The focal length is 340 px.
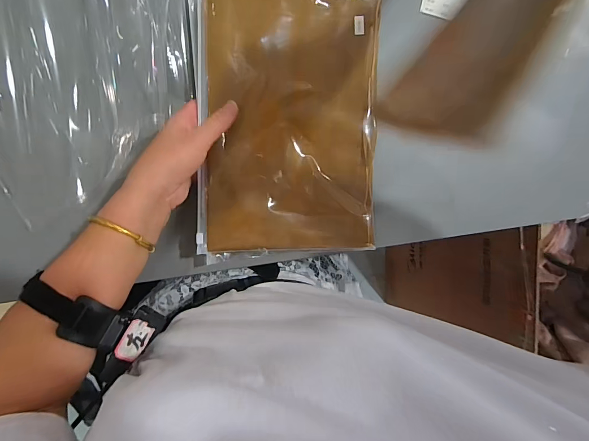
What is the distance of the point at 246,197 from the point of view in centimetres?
37.2

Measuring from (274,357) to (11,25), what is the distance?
40.4 cm

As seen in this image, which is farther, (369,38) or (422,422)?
(369,38)

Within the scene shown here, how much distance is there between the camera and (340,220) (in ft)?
1.284

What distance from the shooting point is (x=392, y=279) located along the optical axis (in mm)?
1133

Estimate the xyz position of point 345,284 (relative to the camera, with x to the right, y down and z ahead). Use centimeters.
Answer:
(6.7, 8.5, 45.1)

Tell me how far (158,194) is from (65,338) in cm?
14.1

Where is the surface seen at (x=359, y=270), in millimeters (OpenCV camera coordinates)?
(218, 169, 1145)

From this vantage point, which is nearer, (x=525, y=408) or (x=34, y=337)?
(x=525, y=408)

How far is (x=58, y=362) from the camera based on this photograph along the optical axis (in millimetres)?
262

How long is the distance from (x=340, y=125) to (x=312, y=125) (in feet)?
0.106

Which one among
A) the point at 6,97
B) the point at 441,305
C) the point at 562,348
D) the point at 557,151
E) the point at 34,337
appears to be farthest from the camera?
the point at 441,305

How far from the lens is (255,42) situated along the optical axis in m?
0.356

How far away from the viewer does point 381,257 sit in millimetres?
1173

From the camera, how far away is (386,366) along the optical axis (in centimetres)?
21.2

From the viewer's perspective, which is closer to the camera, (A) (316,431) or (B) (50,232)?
(A) (316,431)

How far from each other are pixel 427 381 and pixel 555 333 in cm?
74.2

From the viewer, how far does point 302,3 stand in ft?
1.196

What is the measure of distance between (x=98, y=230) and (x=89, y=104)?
0.504 feet

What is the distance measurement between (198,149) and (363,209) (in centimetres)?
19.9

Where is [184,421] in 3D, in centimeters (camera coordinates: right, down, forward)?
(-6.9, 12.5, 20.6)

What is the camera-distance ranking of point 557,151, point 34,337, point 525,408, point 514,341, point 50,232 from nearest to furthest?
point 525,408 < point 34,337 < point 50,232 < point 557,151 < point 514,341

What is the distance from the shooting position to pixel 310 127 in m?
0.378
